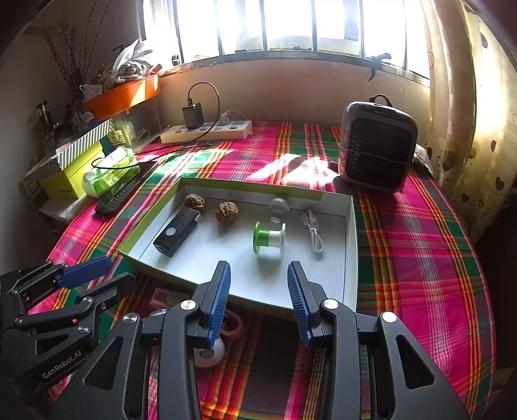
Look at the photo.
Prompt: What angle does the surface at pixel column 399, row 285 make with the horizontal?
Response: 0 deg

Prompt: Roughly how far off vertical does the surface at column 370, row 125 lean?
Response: 6 deg

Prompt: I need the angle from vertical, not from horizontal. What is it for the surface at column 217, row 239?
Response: 89 deg

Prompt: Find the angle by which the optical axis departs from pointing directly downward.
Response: 47 deg

